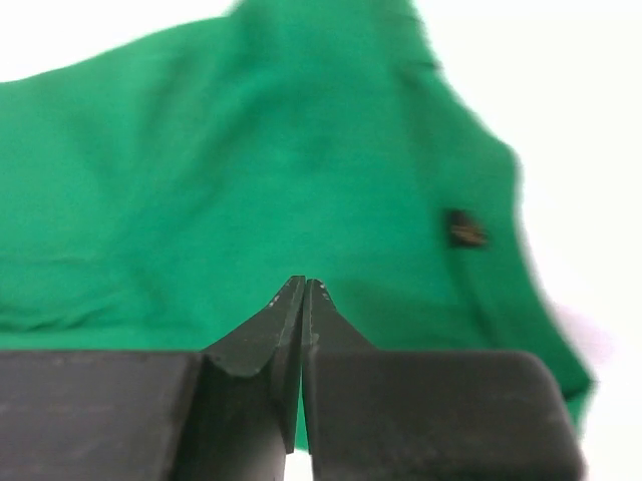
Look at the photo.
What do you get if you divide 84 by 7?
Dividing 84 by 7 gives 12.

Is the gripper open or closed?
The gripper looks closed, with its two fingertips together.

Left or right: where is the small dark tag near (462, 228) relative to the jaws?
Right, that's it.

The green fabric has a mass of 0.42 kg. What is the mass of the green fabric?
0.42 kg

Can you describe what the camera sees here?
A piece of green fabric lies on a white surface, with a small dark patch near its right edge. The dark fingers of a gripper reach in from the bottom of the view. The fabric is a little out of focus and has some soft folds.

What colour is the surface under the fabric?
The surface is white.

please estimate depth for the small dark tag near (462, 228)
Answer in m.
Depth: 0.158 meters.

